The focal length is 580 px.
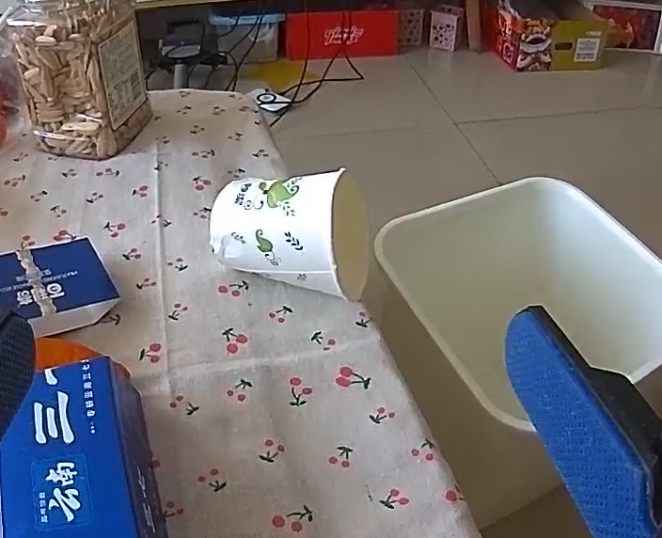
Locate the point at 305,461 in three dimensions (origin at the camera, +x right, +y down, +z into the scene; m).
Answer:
(-0.011, 0.093, 0.268)

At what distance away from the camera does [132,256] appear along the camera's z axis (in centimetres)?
36.1

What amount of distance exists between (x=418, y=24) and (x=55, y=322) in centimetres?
129.2

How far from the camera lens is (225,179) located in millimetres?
435

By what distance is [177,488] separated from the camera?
0.248 m

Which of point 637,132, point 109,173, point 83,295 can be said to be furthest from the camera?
point 637,132

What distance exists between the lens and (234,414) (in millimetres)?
282

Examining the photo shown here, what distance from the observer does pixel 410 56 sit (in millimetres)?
1344

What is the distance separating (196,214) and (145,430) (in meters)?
0.174

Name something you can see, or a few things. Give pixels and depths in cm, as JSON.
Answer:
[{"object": "white bin", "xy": [538, 281], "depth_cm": 57.8}, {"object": "blue carton", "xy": [81, 481], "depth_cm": 20.4}]

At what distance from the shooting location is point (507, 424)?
0.341 m

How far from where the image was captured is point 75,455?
0.695ft

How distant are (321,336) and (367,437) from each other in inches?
2.83

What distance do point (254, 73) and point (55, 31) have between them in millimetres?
916

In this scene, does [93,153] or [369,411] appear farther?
[93,153]

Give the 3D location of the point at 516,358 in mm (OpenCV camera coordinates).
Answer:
(36, 19, 110)

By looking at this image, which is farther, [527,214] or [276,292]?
[527,214]

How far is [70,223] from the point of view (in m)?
0.380
